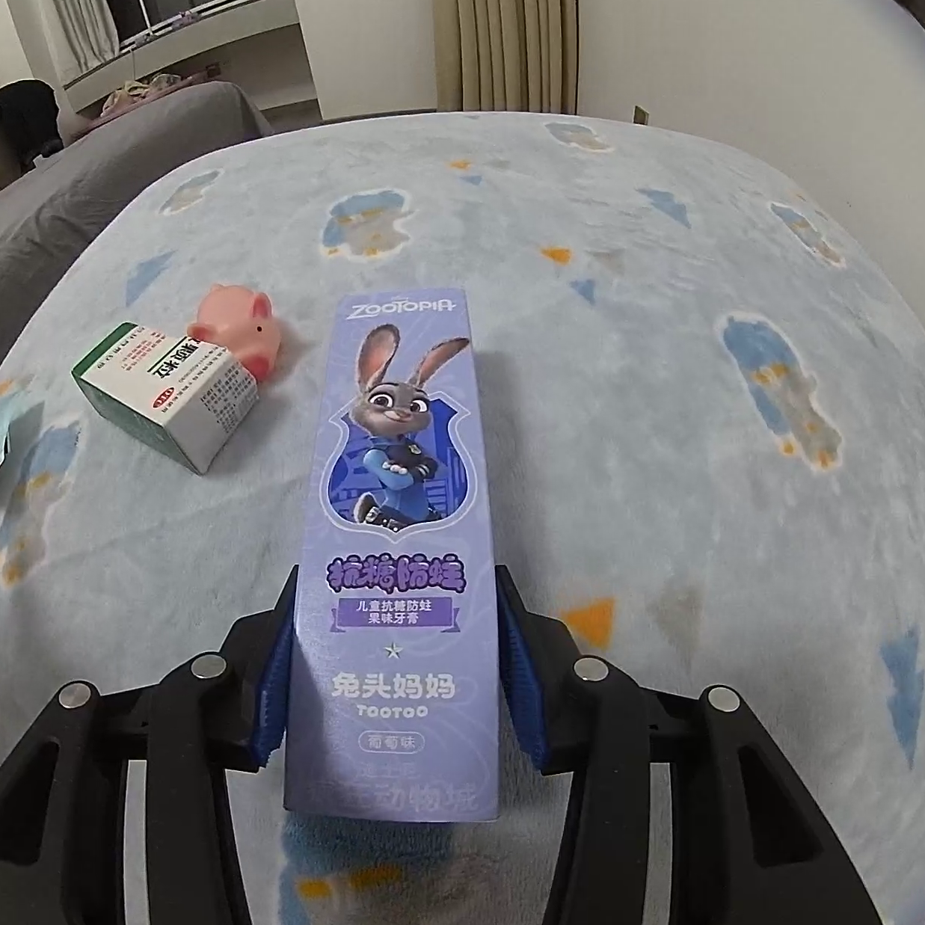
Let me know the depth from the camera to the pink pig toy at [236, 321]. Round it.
16 cm
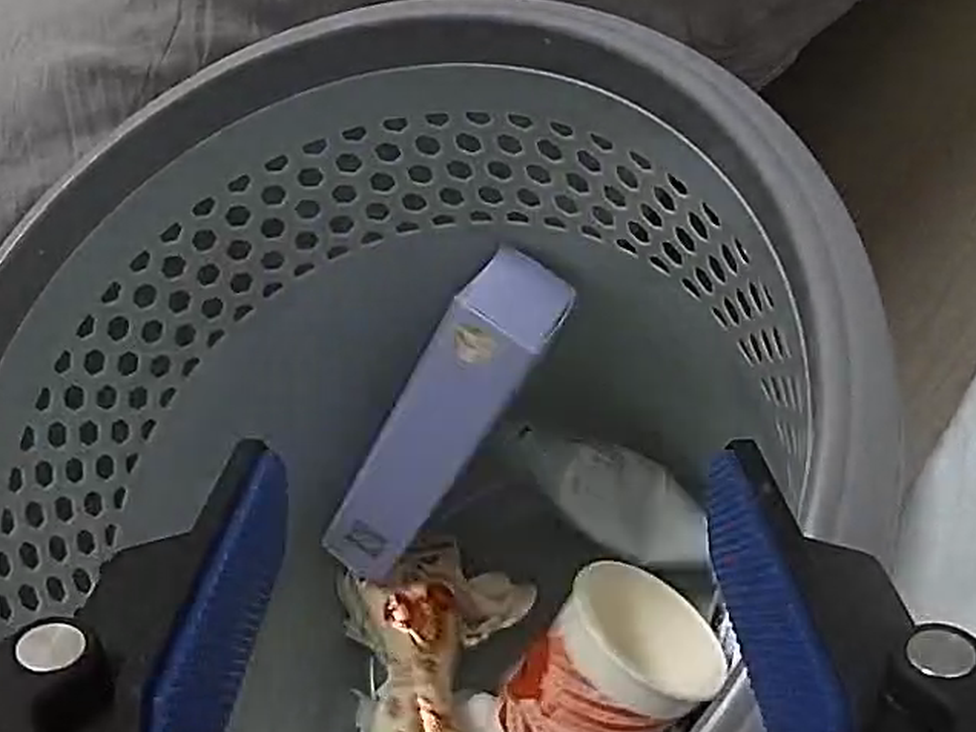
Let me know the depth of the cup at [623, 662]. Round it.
32 cm
